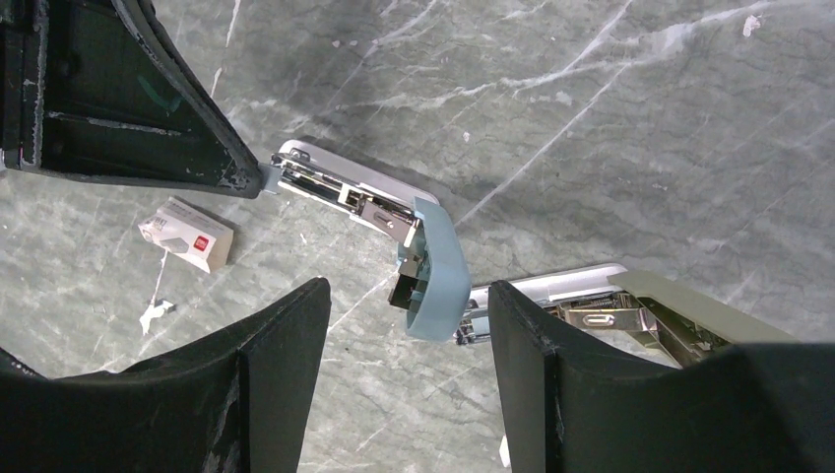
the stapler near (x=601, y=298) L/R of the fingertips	right
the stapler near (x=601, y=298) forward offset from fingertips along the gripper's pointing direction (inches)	1.2
